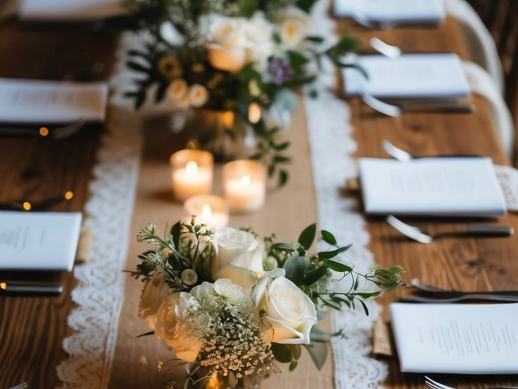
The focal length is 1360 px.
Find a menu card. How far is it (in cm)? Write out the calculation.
Location: (431, 187)
Opposite edges: (360, 180), (502, 192)
Apparent span = √((502 - 360)² + (192 - 180)²) = 143 px
Physical span ≈ 21.8 cm
Depth = focal length · physical span / apparent span = 1360 · 21.8 / 143 = 207.3 cm
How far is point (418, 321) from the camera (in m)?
1.785
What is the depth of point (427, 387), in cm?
171.2
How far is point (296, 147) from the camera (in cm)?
226.7
